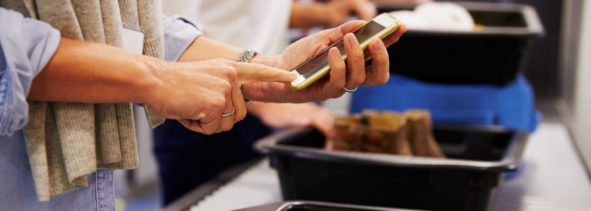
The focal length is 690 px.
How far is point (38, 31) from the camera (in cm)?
58.3
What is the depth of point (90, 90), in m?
0.612
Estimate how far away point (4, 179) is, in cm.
62.5
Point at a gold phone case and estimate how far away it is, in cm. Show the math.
Position in the image: (363, 47)
Opposite edges: (292, 90), (399, 20)
Span in pixels = √((399 − 292)² + (90 − 20)²) = 128 px
Physical span ≈ 13.2 cm
Depth = focal length × physical span / span in pixels = 690 × 13.2 / 128 = 71.2 cm
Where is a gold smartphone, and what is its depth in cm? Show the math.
Position in the image: (322, 59)
Opposite edges: (289, 85), (395, 17)
Span in pixels = √((395 − 289)² + (85 − 17)²) = 126 px
Physical span ≈ 13.2 cm
Depth = focal length × physical span / span in pixels = 690 × 13.2 / 126 = 72.3 cm
